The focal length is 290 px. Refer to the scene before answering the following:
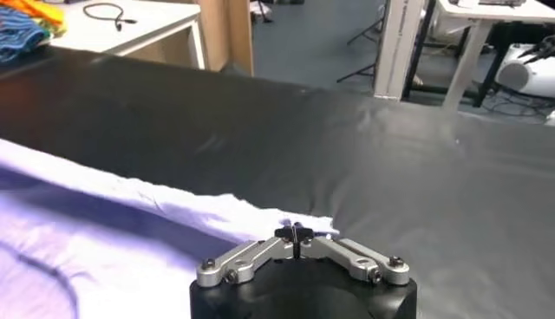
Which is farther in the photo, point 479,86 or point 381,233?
point 479,86

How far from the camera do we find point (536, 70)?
2.051 meters

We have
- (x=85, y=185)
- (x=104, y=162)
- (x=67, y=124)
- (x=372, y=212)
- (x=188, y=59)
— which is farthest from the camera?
(x=188, y=59)

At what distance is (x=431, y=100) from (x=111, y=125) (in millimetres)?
2290

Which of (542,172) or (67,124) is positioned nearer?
(542,172)

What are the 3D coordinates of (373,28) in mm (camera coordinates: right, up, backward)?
(1150, 1671, -3466)

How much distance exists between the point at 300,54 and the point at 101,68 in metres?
2.543

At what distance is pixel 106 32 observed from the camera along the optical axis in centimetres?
91.2

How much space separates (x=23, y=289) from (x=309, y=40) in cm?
344.4

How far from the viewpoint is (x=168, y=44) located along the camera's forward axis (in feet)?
7.144

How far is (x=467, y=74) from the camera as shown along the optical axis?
1.251 metres

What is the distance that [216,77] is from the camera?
62.8 cm

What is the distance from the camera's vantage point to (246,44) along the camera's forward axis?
7.216 ft

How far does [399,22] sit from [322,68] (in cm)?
167.3

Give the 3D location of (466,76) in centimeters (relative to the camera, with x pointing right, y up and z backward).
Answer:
(83.3, 39.3, -126.0)

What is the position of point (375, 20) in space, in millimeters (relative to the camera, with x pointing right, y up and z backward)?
(1305, 1968, -3860)

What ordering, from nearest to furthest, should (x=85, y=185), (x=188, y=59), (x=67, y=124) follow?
(x=85, y=185)
(x=67, y=124)
(x=188, y=59)

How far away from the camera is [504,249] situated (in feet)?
0.993

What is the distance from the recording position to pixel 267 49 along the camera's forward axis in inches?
120.34

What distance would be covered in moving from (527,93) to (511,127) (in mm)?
2295

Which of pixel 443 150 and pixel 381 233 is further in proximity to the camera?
pixel 443 150

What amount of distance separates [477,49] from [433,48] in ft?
6.960

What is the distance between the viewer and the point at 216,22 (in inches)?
84.80
